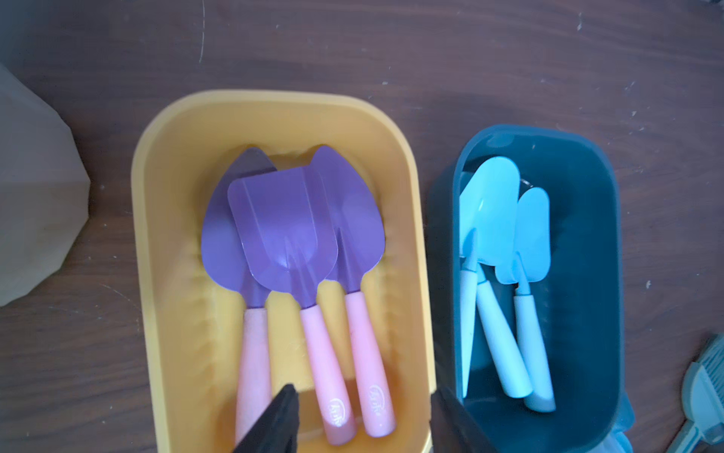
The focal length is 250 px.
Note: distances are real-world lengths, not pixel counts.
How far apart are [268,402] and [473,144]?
0.229 metres

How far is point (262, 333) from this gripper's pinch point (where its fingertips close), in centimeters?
12.1

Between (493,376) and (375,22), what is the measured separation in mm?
348

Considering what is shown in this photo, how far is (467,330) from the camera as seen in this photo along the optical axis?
21.9 centimetres

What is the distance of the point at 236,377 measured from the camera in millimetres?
204

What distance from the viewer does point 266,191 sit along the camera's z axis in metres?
0.187

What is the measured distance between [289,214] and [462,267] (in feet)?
0.527

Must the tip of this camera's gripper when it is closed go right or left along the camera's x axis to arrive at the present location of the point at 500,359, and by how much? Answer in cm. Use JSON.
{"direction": "right", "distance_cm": 13.0}

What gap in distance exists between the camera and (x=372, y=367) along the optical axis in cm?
19.7

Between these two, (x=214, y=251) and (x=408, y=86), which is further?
(x=408, y=86)

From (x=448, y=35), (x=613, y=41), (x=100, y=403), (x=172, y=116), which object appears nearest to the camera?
(x=172, y=116)

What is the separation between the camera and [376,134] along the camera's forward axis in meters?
0.177

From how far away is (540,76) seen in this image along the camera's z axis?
291mm

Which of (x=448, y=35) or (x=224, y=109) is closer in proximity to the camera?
(x=224, y=109)

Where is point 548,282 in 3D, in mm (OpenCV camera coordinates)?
(203, 47, 274)

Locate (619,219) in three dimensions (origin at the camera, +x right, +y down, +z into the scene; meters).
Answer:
(0.226, -0.015, 0.221)

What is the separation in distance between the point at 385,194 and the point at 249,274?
12.2 centimetres

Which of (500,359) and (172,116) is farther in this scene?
(500,359)

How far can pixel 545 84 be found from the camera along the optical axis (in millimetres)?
292

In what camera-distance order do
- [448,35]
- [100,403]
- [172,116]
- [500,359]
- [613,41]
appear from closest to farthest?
1. [172,116]
2. [100,403]
3. [500,359]
4. [448,35]
5. [613,41]

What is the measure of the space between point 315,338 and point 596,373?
9.84 inches

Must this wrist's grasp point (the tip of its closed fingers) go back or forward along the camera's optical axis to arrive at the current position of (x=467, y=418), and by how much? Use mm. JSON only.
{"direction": "back", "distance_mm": 22}

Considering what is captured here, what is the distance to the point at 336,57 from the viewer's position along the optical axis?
0.783 feet

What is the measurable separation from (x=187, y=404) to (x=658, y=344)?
523mm

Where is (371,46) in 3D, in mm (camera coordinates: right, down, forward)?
(10, -174, 248)

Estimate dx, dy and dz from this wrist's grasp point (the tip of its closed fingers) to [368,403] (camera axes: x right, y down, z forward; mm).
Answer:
(5, 68, 97)

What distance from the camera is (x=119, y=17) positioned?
0.198 meters
